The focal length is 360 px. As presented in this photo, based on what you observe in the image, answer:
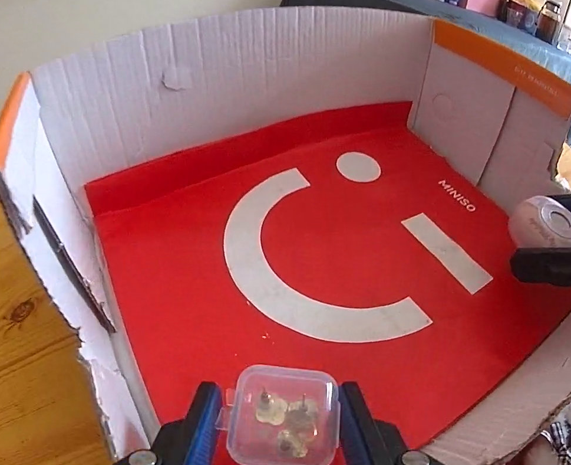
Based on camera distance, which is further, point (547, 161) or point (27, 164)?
point (547, 161)

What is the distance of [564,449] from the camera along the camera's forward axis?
10.7cm

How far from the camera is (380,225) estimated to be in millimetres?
216

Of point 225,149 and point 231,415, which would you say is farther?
point 225,149

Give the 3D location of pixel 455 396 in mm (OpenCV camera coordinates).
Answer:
(78, 71, 138)

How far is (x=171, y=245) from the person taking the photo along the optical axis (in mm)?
195

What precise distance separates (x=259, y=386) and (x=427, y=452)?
0.244 ft

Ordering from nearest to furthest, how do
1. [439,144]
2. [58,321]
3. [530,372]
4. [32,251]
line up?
[32,251] → [530,372] → [58,321] → [439,144]

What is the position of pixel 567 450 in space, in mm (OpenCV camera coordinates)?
(134, 92, 106)

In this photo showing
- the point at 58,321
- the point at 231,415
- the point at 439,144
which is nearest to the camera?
the point at 231,415

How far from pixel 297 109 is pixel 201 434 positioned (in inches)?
8.31

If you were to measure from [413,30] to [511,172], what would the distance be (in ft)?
0.414

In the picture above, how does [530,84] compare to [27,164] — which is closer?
[27,164]

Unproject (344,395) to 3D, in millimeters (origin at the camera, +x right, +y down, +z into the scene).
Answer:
(19, 50, 104)

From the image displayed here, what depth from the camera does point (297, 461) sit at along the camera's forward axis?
3.87 inches

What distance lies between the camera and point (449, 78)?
0.245 metres

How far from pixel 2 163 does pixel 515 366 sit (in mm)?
218

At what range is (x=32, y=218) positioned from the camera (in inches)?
3.29

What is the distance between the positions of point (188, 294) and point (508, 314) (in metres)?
0.173

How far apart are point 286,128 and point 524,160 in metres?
0.168

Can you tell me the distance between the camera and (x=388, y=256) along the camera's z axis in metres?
0.197

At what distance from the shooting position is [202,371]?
145 millimetres

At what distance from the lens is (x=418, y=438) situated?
124 millimetres
